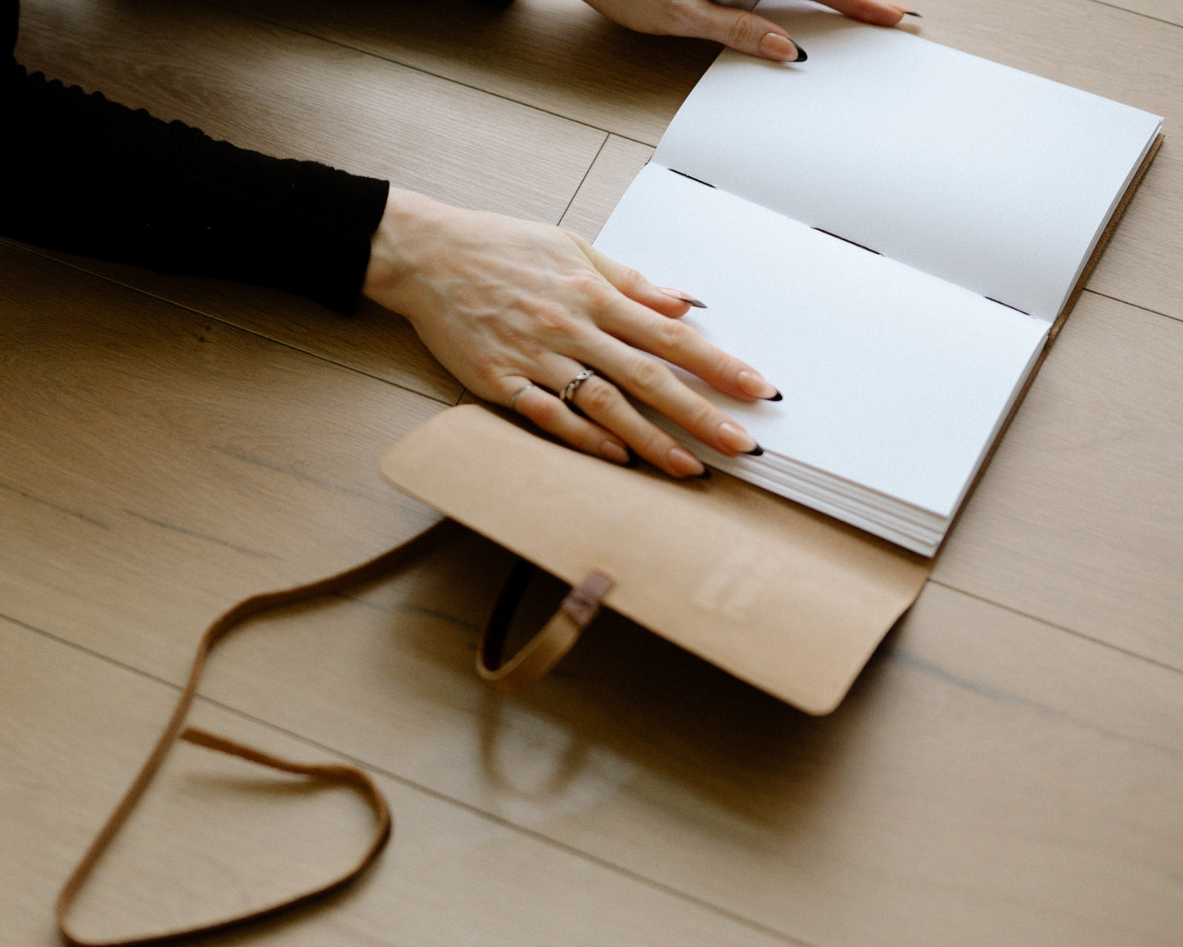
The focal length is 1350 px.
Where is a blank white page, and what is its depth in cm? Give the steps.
Position in the image: (834, 337)
Opposite edges: (621, 202), (991, 441)
Size in pixels = √((991 − 621)² + (441 − 202)²) = 440 px
Physical size ≈ 18.7 cm
Distance from the camera = focal length × physical size / size in pixels = 1350 × 18.7 / 440 = 57.4 cm
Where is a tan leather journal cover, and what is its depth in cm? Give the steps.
Position in the image: (688, 543)
Opposite edges: (387, 478), (925, 579)
Size in pixels = √((925 − 387)² + (579 − 478)²) = 547 px
Physical size ≈ 21.0 cm
Distance from the camera = focal length × physical size / size in pixels = 1350 × 21.0 / 547 = 51.8 cm
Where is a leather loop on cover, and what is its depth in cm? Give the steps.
Position in the image: (544, 637)
Opposite edges: (481, 676), (602, 573)
Size in pixels = √((602 − 481)² + (676 − 573)²) = 159 px
Physical size ≈ 6.0 cm
Distance from the camera = focal length × physical size / size in pixels = 1350 × 6.0 / 159 = 50.9 cm
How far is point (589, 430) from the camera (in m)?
0.564
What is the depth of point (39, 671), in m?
0.549
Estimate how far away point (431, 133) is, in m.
0.650
